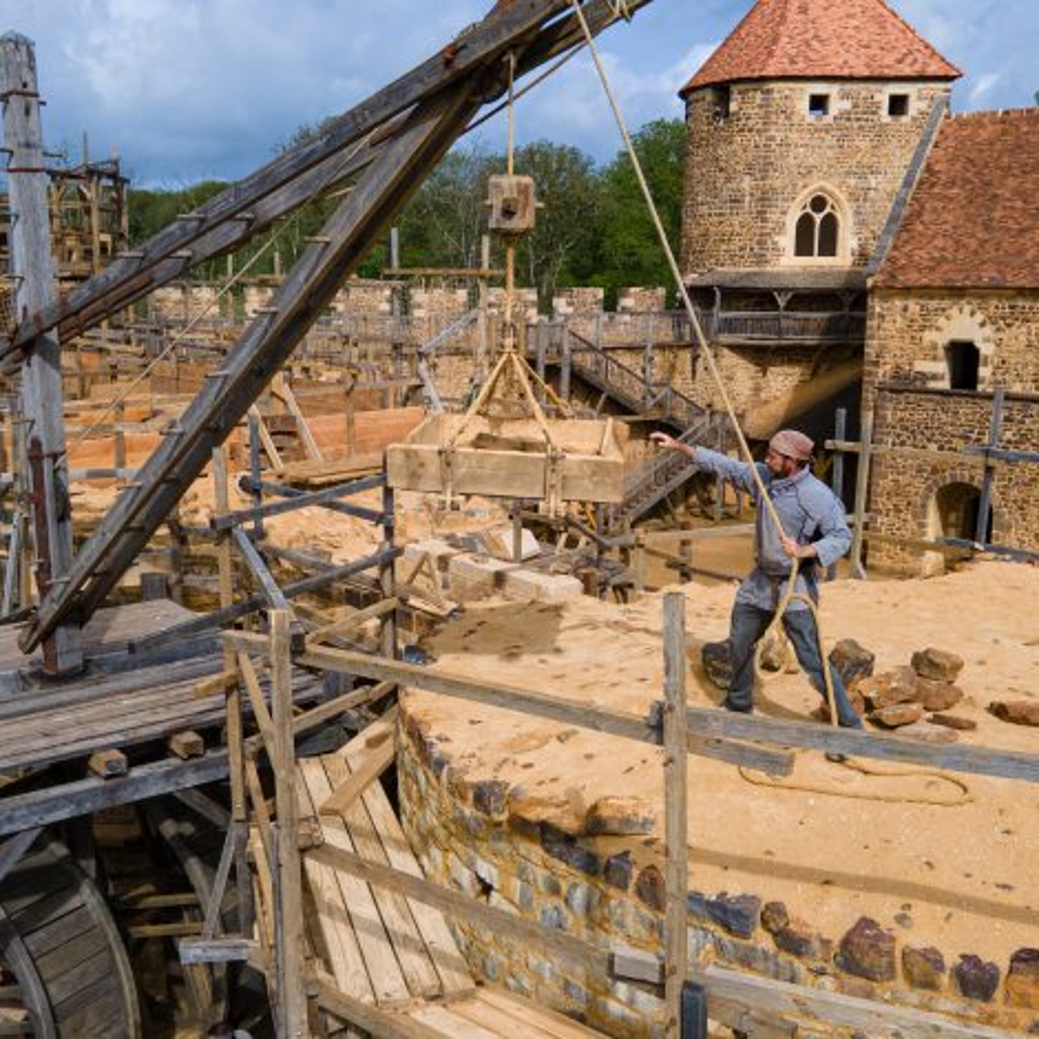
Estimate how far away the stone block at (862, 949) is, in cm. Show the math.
Edges: (867, 916), (867, 980)
Real size ≈ 26.8 cm
Apparent size = 980 - 916 = 64 px
Focal length ≈ 1090 px
Depth = focal length · real size / apparent size = 1090 · 26.8 / 64 = 456.4 cm
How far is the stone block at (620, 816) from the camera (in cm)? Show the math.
Edges: (584, 817), (655, 819)
Real size ≈ 36.2 cm
Apparent size = √((655 - 584)² + (819 - 817)²) = 71 px
Depth = focal length · real size / apparent size = 1090 · 36.2 / 71 = 555.7 cm
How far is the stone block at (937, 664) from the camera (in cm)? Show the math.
Edges: (911, 658), (961, 671)
Real size ≈ 35.5 cm
Apparent size = √((961 - 911)² + (671 - 658)²) = 52 px
Depth = focal length · real size / apparent size = 1090 · 35.5 / 52 = 744.1 cm
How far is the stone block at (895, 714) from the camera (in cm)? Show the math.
Edges: (870, 722), (923, 710)
Real size ≈ 33.5 cm
Apparent size = √((923 - 870)² + (722 - 710)²) = 54 px
Depth = focal length · real size / apparent size = 1090 · 33.5 / 54 = 676.2 cm
